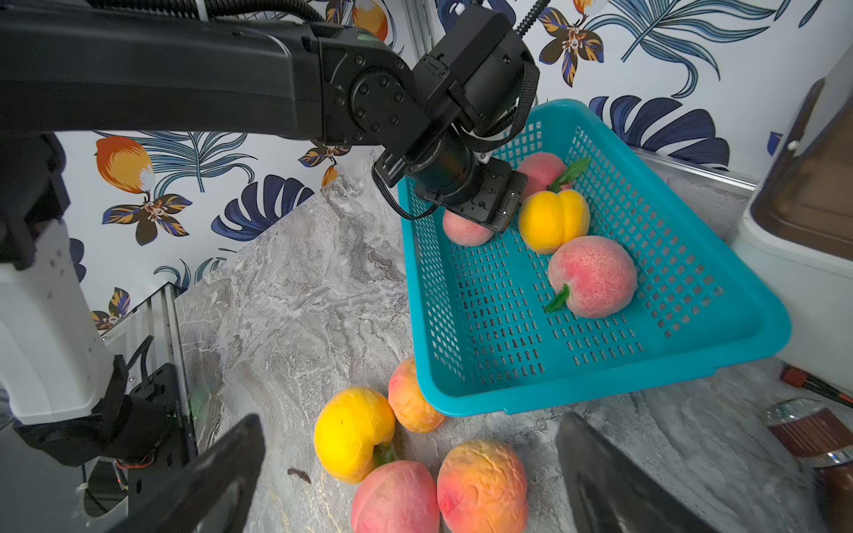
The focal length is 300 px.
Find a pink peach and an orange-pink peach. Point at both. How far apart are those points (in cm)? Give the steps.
Pink peach: at (591, 265), depth ~ 29.1 cm
Orange-pink peach: at (463, 232), depth ~ 39.2 cm
Difference in the image plane ~ 11.5 cm
Depth difference = 39.2 - 29.1 = 10.1 cm
Distance = sqrt(difference in the image plane**2 + depth difference**2) = sqrt(11.5**2 + 10.1**2) = 15.3 cm
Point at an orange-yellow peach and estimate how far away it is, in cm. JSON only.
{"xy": [419, 417], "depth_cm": 28.1}
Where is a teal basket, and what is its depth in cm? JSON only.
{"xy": [502, 356], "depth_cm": 33.8}
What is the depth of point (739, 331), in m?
0.215
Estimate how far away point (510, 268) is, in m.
0.399
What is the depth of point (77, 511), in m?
0.375
